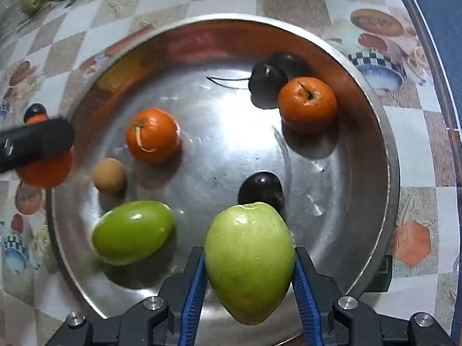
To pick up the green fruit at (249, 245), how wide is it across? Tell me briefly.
About 3.8 cm.

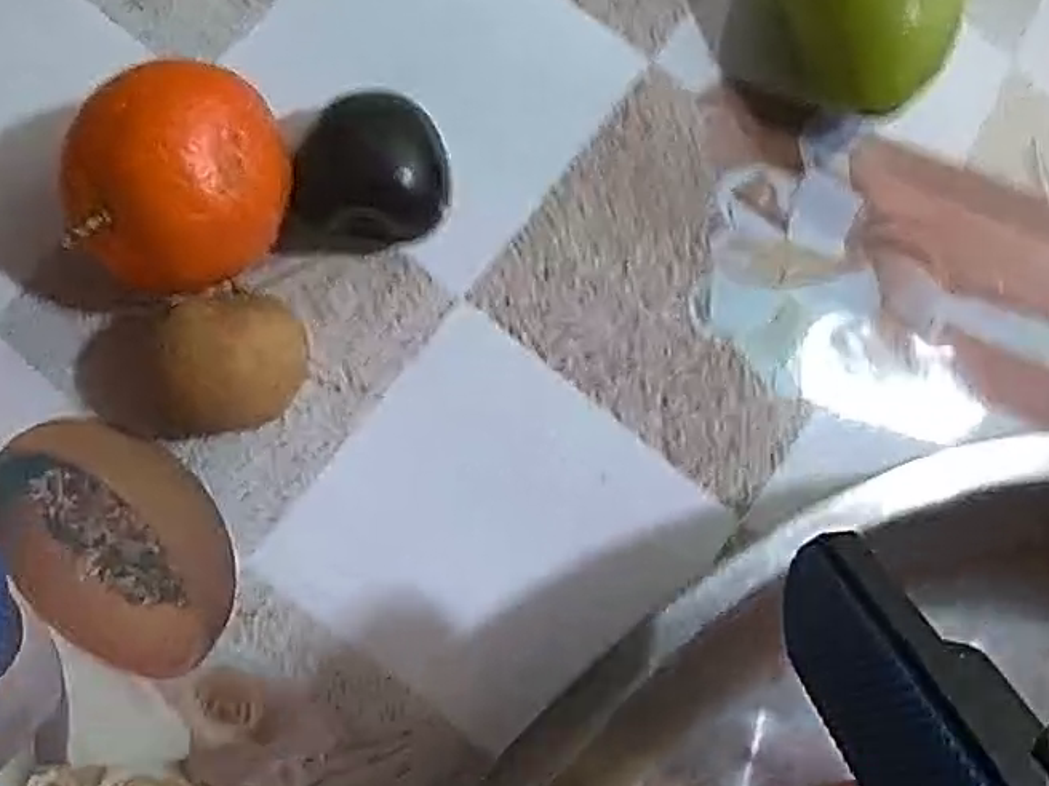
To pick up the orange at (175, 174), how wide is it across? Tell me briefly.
About 3.8 cm.

